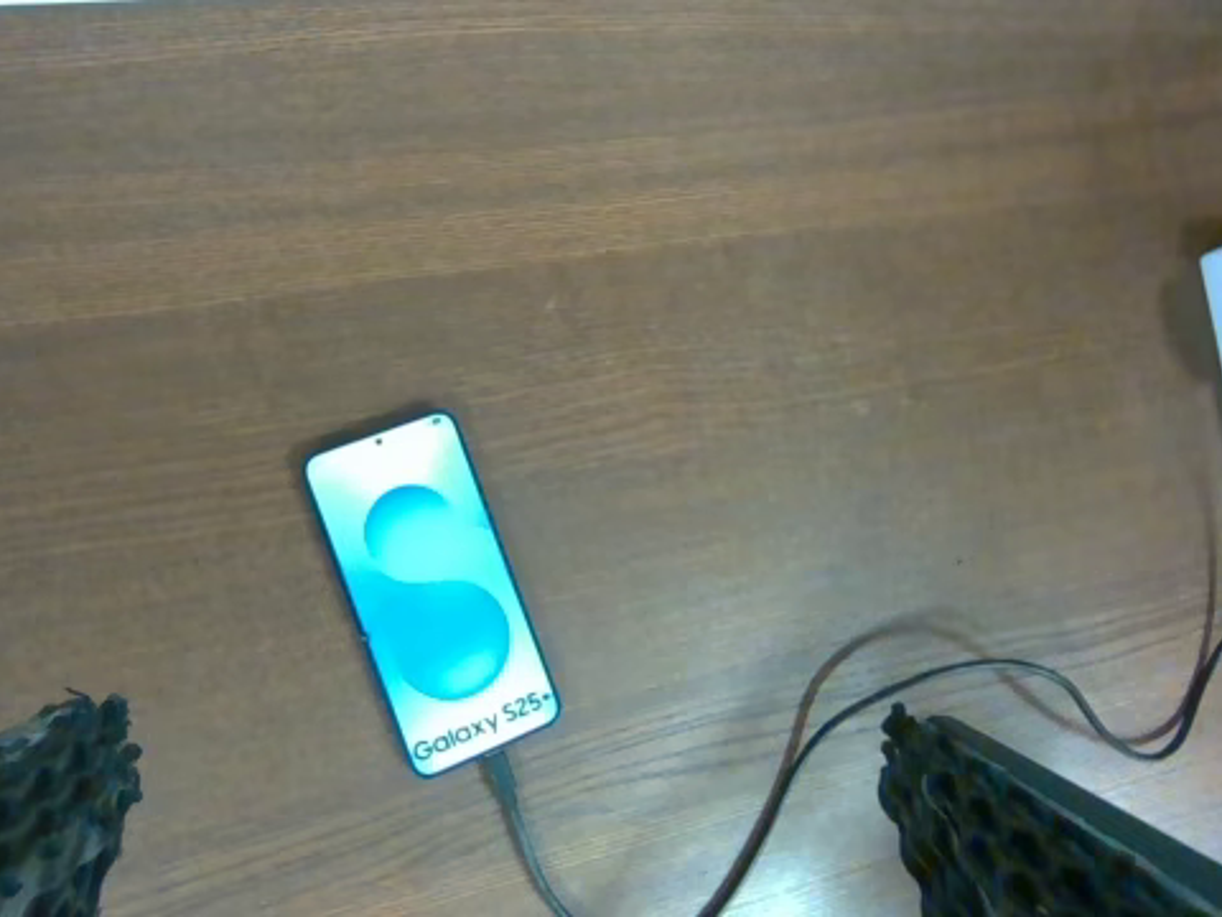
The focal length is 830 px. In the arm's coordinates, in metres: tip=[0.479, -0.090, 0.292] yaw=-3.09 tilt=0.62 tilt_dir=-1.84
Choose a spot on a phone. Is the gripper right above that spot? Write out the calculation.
Phone: pixel (426, 571)
Going straight down, the gripper lands at: (379, 612)
Gap right in the picture ≈ 0.021 m
Gap up in the picture ≈ 0.019 m
Picture right, in the arm's axes = (cos(yaw), sin(yaw)) = (cos(-3.09), sin(-3.09)) = (-0.999, -0.052)
Picture up, in the arm's axes = (-sin(yaw), cos(yaw)) = (0.052, -0.999)
Move = gap right · picture right + gap up · picture up = 0.021 · (-0.999, -0.052) + 0.019 · (0.052, -0.999) = (-0.020, -0.020) m
Goal = tip + move = (0.479, -0.090) + (-0.020, -0.020) = (0.459, -0.110) m
Length of the move = √((-0.020)² + (-0.020)²) = 0.028 m
Lined up (within 0.02 m)? 0.028 ≥ 0.02, so no
